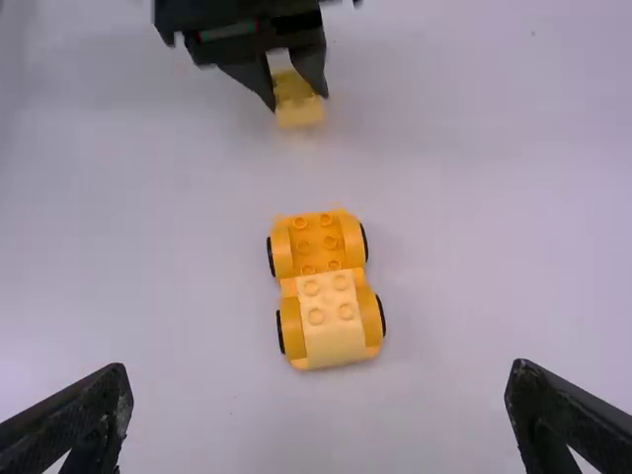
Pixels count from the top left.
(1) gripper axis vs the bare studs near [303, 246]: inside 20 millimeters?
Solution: no
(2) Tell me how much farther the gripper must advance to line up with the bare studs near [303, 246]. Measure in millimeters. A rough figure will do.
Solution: 142 millimeters
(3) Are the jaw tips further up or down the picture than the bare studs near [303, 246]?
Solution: down
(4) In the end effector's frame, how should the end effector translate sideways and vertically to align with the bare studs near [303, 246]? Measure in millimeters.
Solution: 10 millimeters left; 34 millimeters down
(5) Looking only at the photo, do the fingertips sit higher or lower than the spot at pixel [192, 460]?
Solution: higher
